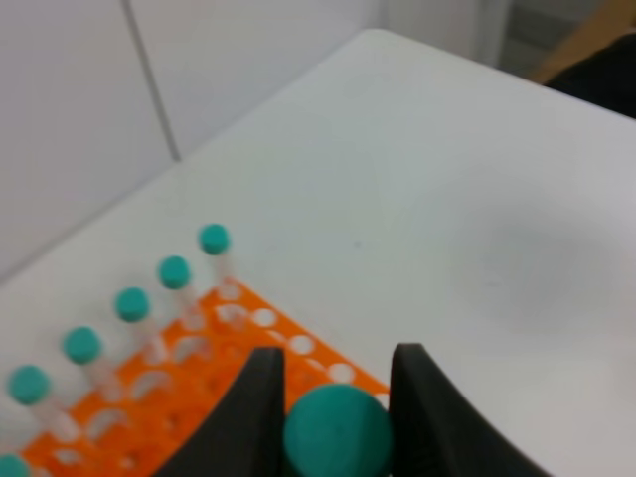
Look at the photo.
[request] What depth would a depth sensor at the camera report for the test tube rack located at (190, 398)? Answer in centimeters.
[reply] The camera is 40.2 cm from the test tube rack located at (190, 398).
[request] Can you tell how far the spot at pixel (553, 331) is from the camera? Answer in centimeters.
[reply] Close to 44.6 cm.
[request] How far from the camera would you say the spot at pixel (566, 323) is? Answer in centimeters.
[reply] Its depth is about 45.1 cm.
